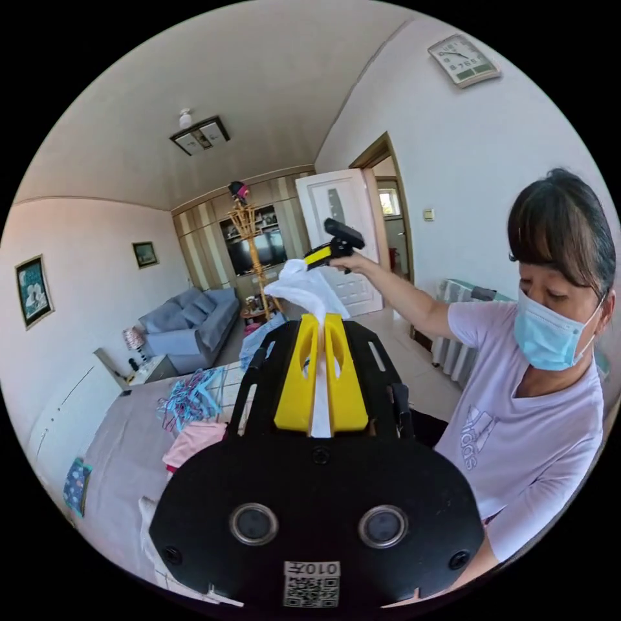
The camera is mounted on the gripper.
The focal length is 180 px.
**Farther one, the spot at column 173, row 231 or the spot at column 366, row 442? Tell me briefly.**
Farther: the spot at column 173, row 231

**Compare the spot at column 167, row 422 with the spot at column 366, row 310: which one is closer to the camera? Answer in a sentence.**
That's the spot at column 167, row 422.

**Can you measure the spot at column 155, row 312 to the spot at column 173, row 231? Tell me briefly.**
Approximately 2.38 m.

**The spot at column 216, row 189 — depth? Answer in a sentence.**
The camera is 3.31 m from the spot at column 216, row 189.

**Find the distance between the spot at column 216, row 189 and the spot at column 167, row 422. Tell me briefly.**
Straight line: 4.65 m.

